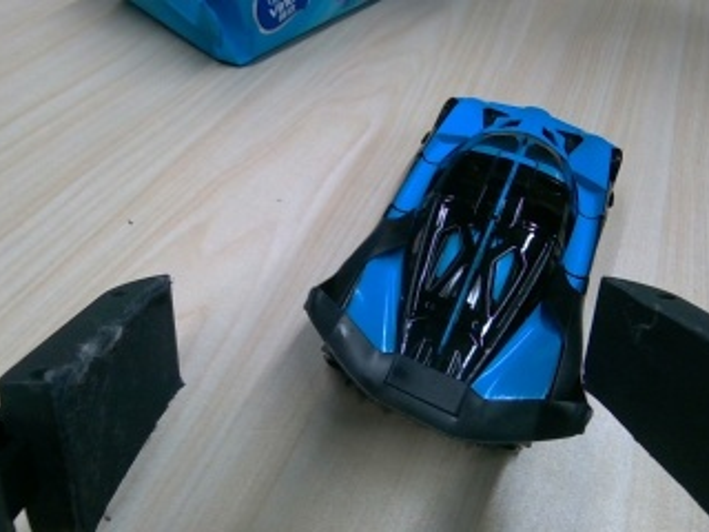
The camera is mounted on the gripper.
distance camera the surface at x=231, y=417
Measure in cm. -> 13.2 centimetres
Estimate depth: the blue toy car at x=484, y=275. Measure in cm. -> 12.9 centimetres
How far away from the viewer does the surface at x=315, y=185 sit? Measure in cm. -> 19.0 centimetres
distance from camera to the surface at x=116, y=240? Measure in cm. -> 16.8 centimetres
between the surface at x=386, y=484 and the surface at x=468, y=424 which is further from camera -> the surface at x=386, y=484
What's the distance to the surface at x=419, y=513 from the camera position? Measure in cm. -> 12.0 centimetres
Distance of the surface at x=612, y=313 from camera < 20 centimetres? -> yes
